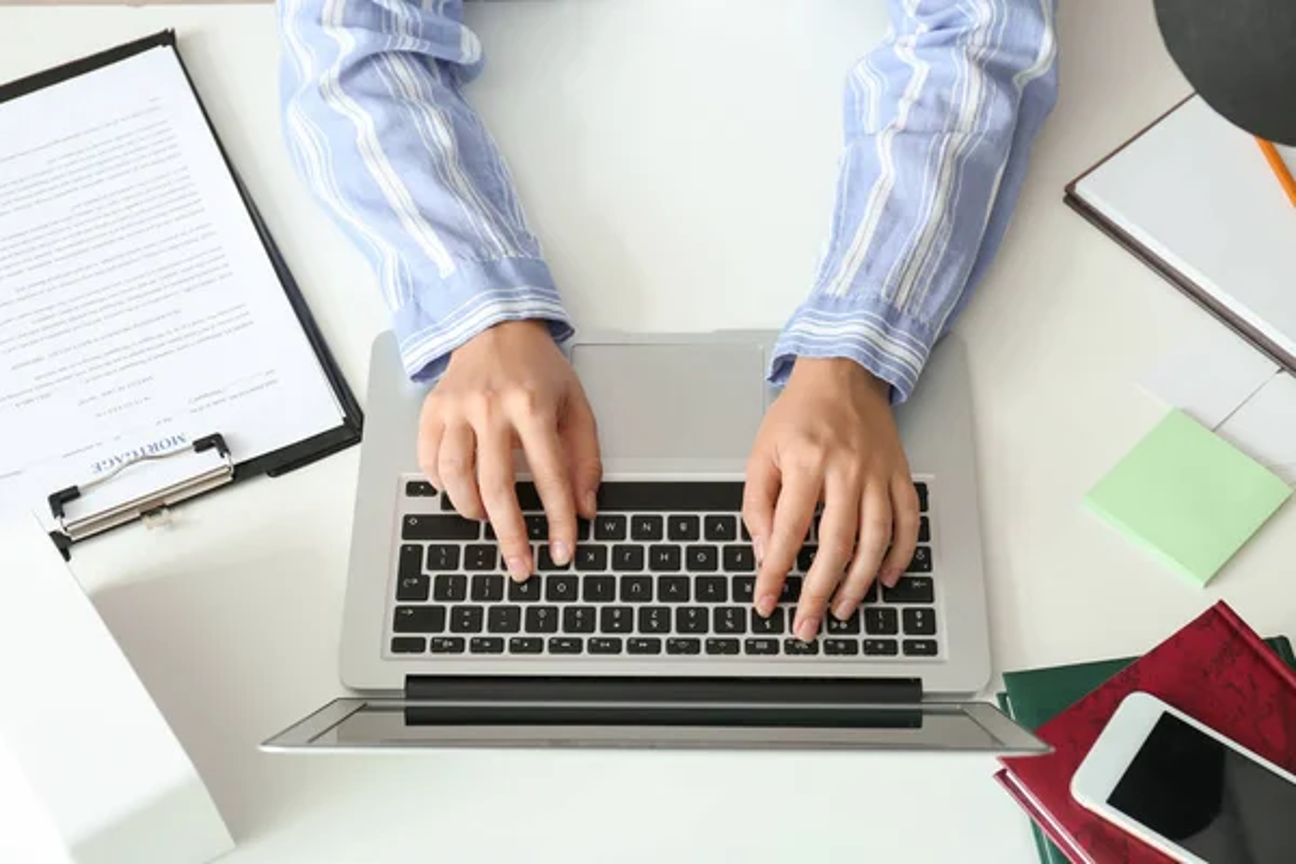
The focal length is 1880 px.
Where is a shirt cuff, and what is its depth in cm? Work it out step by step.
Pixel: (474, 309)
Opposite edges: (398, 340), (551, 281)
Apparent span = √((551 − 398)² + (340 − 281)²) = 164 px
Real span ≈ 8.8 cm
Distance from the camera = focal length × real span / apparent span = 1880 × 8.8 / 164 = 100.9 cm
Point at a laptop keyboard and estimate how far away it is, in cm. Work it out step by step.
Pixel: (631, 586)
Opposite edges: (398, 573), (934, 599)
Apparent span = √((934 − 398)² + (599 − 573)²) = 537 px
Real span ≈ 27.1 cm
Distance from the camera = focal length × real span / apparent span = 1880 × 27.1 / 537 = 94.9 cm
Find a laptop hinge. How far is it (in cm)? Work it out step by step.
Pixel: (655, 690)
Opposite edges: (405, 690), (919, 694)
Apparent span = √((919 − 405)² + (694 − 690)²) = 514 px
Real span ≈ 25.5 cm
Distance from the camera = focal length × real span / apparent span = 1880 × 25.5 / 514 = 93.3 cm
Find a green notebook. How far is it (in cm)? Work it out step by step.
Pixel: (1189, 497)
Opposite edges: (1094, 487), (1277, 508)
Apparent span = √((1277 − 1094)² + (508 − 487)²) = 184 px
Real span ≈ 9.6 cm
Distance from the camera = focal length × real span / apparent span = 1880 × 9.6 / 184 = 98.1 cm
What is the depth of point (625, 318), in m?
1.043
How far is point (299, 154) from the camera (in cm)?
105.2
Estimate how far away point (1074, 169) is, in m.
1.081
